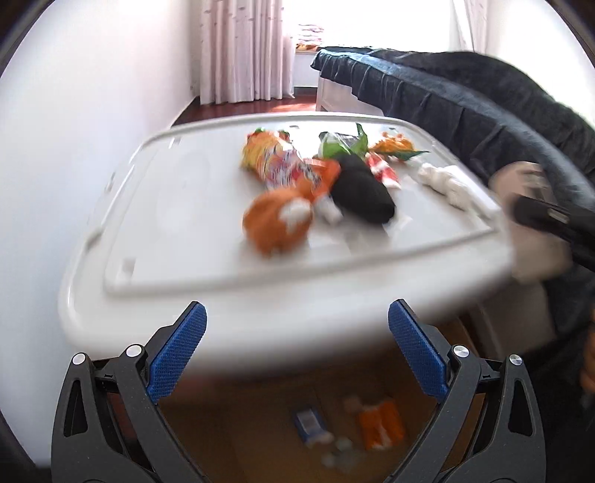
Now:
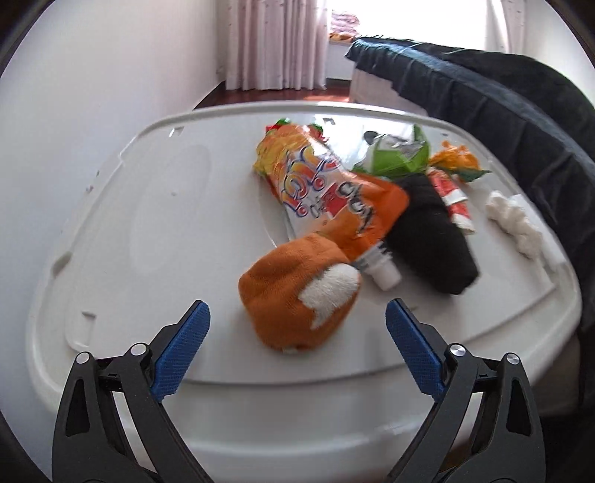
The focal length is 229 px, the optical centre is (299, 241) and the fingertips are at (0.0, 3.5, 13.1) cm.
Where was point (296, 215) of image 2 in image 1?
[273, 186]
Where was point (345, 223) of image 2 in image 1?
[303, 187]
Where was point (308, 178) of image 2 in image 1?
[279, 164]
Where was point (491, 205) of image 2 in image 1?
[422, 174]
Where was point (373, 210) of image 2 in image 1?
[320, 177]
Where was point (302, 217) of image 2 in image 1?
[276, 186]
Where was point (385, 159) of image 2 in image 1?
[331, 148]
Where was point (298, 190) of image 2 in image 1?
[273, 171]
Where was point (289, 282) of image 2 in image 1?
[271, 209]
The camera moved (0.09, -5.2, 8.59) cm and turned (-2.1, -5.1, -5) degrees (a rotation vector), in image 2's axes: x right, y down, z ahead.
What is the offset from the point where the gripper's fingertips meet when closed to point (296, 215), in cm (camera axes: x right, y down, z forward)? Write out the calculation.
Match in image 1: (273, 186)
Lens distortion: small
With the camera's turn undone = (273, 186) rotated by (2.1, 5.1, 5) degrees = (299, 176)
Disparity in y = 176 - 215 = -39 px
Pixels from centre = 176 - 241 = -65 px
Depth = (focal length · move down - pixels from centre · move ahead) / disparity = (229 · (-5.2) - (-65) · 8.59) / (-39) = (-1190.8 - (-558.35)) / (-39) = -632.45 / (-39) = 16.2 cm
Right of the camera = (x - centre x) · depth / focal length = (296 - 299) · 16.2 / 229 = -0.2 cm
Down from the camera = (y - centre y) · depth / focal length = (215 - 241) · 16.2 / 229 = -1.8 cm
Offset = (right, down, depth) - fingertips = (-0.2, -1.8, 16.2) - (0.0, 3.5, 13.1) = (-0.2, -5.3, 3.1) cm
Between the fingers? no
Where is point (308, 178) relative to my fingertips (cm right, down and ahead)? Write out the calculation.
Match in image 1: (279, 164)
Lens distortion: too large to triangulate
Depth by eye ≈ 15.4 cm
Right of the camera = (x - centre x) · depth / focal length = (308 - 299) · 15.4 / 229 = 0.6 cm
Down from the camera = (y - centre y) · depth / focal length = (178 - 241) · 15.4 / 229 = -4.2 cm
Offset = (right, down, depth) - fingertips = (0.6, -4.2, 15.4) - (0.0, 3.5, 13.1) = (0.6, -7.7, 2.3) cm
Between the fingers? no
